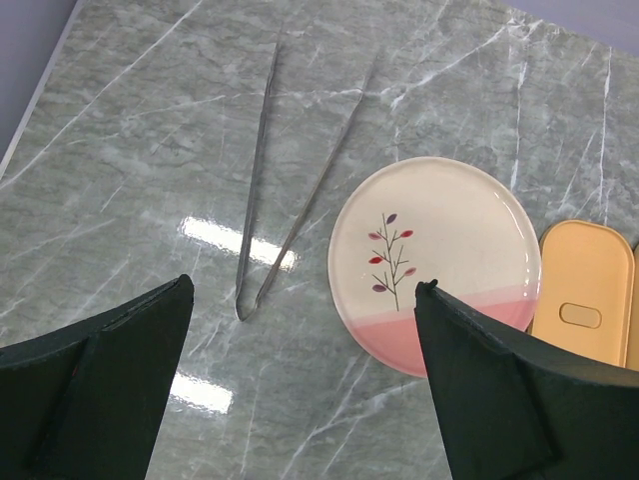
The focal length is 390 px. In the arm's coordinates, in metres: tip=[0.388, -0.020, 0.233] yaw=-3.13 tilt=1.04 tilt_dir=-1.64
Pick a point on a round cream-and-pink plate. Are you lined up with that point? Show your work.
Round cream-and-pink plate: at (426, 219)
Spot straight below the gripper: (280, 296)
Error right in the picture ~ 0.138 m
Error up in the picture ~ 0.076 m
Picture right, in the arm's axes = (cos(yaw), sin(yaw)) = (cos(-3.13), sin(-3.13)) = (-1.000, -0.012)
Picture up, in the arm's axes = (-sin(yaw), cos(yaw)) = (0.012, -1.000)
Move = error right * picture right + error up * picture up = 0.138 * (-1.000, -0.012) + 0.076 * (0.012, -1.000) = (-0.137, -0.078) m
Goal = tip + move = (0.388, -0.020) + (-0.137, -0.078) = (0.251, -0.098) m
Length of the move = sqrt((-0.137)**2 + (-0.078)**2) = 0.158 m
Lined up (within 0.02 m)? 0.158 >= 0.02, so no
